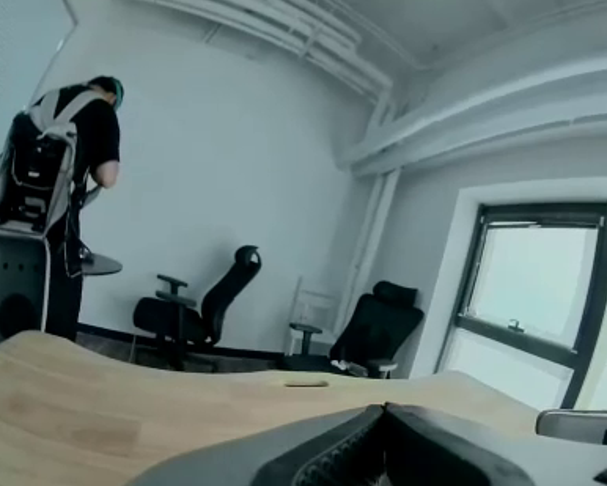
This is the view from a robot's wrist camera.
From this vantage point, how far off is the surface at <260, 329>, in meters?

It's about 2.138 meters away.

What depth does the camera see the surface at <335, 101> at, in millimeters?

Around 2370 millimeters.

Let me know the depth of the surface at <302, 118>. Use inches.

I'd say 89.7 inches.

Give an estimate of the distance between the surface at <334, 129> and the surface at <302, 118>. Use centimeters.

Somewhere around 32.9 centimeters.

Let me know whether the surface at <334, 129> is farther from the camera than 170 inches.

No

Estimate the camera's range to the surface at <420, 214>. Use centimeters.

That's 178.2 centimeters.

